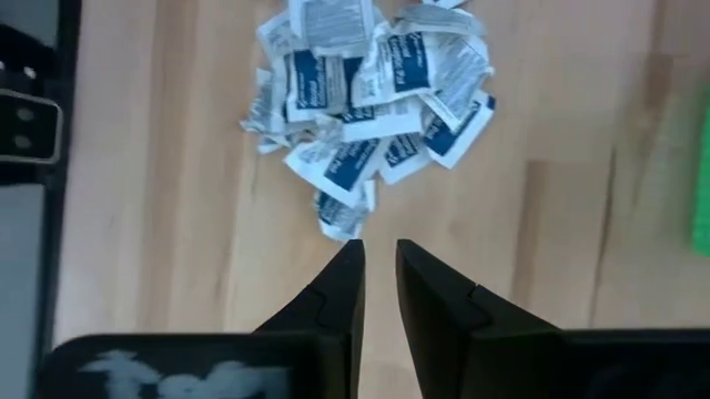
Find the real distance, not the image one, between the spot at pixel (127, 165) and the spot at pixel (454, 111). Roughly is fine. About 23 cm
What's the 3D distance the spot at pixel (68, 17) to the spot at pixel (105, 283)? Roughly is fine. About 20 cm
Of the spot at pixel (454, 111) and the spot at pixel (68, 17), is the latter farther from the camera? Yes
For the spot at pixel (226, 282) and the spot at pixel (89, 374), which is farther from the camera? The spot at pixel (226, 282)
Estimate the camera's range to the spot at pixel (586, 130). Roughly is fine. About 20 cm
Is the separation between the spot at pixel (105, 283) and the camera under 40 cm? Yes
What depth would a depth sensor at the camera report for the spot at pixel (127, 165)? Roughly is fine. About 26 cm
